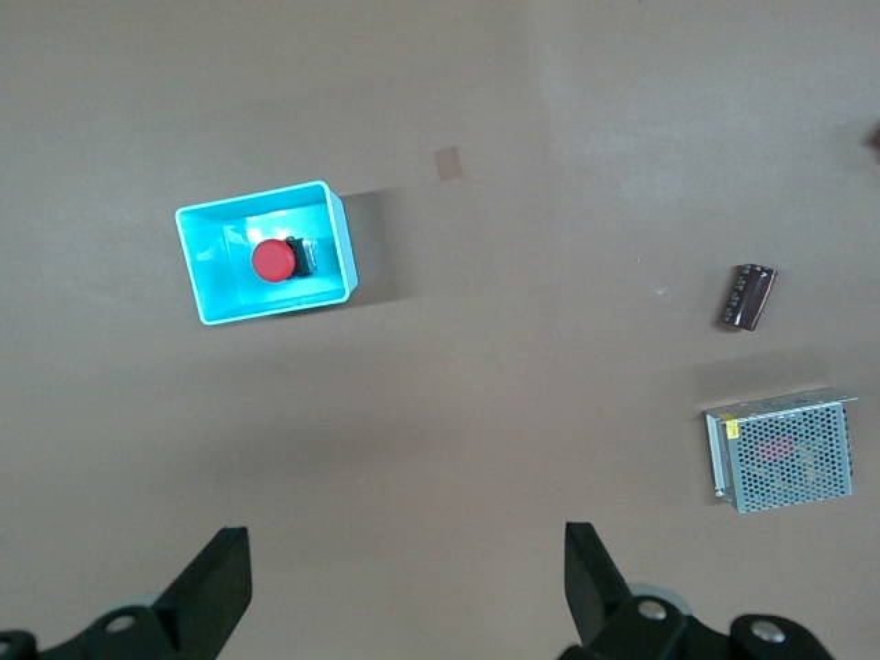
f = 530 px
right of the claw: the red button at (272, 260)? No
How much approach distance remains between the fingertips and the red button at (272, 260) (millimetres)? About 315 mm
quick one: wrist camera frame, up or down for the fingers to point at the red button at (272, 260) Up
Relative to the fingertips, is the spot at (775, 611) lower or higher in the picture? Lower
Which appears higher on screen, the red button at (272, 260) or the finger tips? The red button at (272, 260)
